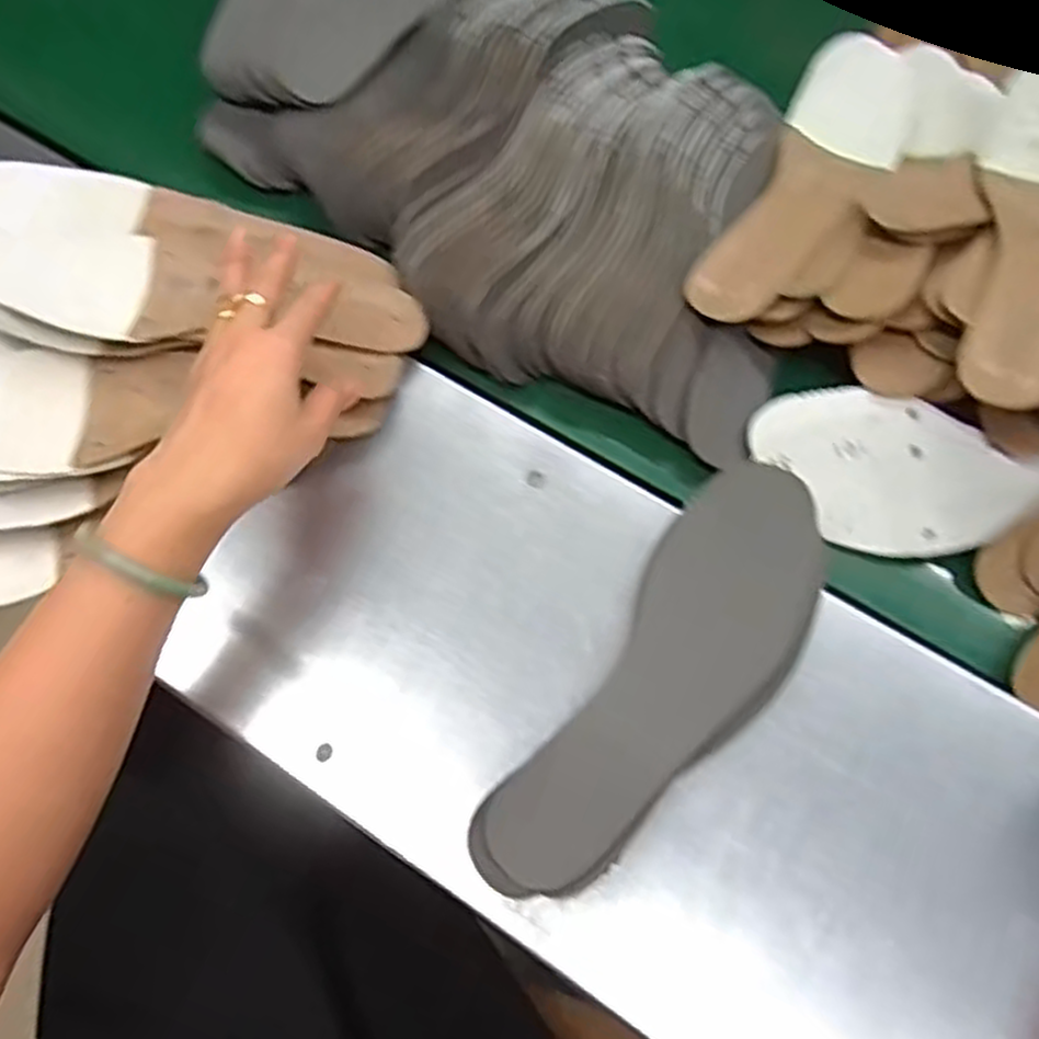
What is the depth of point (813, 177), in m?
0.55
